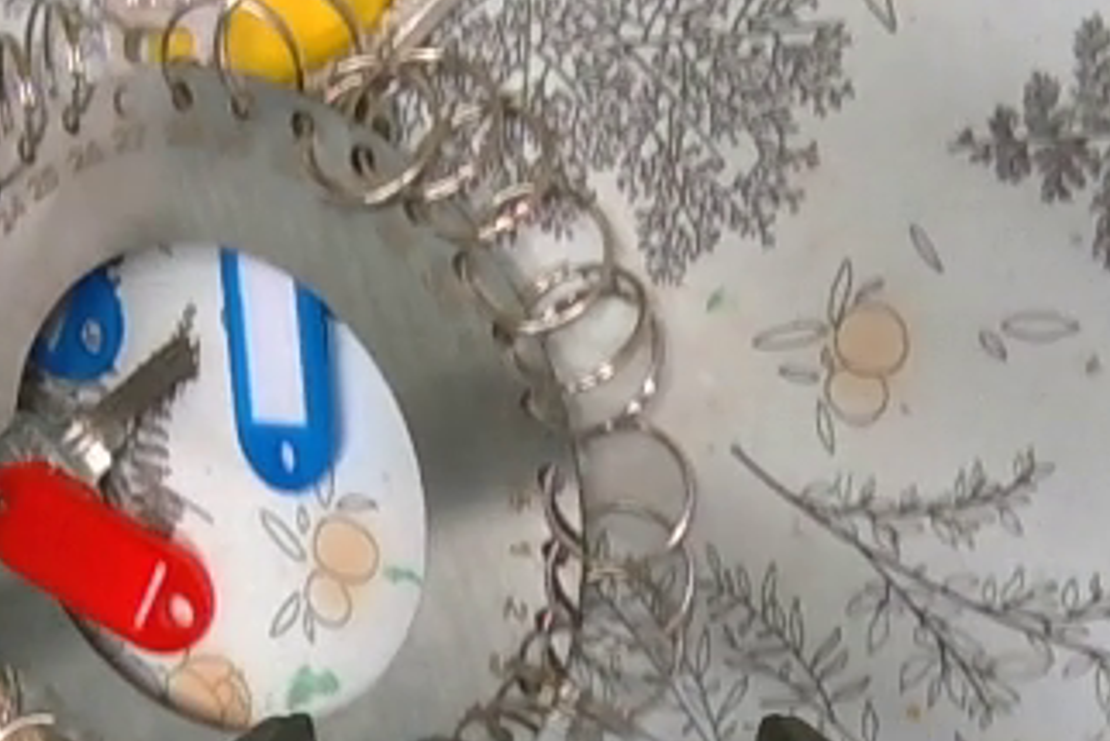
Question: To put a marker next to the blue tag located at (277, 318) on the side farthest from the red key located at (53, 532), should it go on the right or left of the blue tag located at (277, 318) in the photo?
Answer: right

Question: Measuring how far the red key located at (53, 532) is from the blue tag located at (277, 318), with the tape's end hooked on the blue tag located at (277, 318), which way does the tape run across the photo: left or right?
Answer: left

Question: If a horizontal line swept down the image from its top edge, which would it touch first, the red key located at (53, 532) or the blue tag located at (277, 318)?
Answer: the blue tag

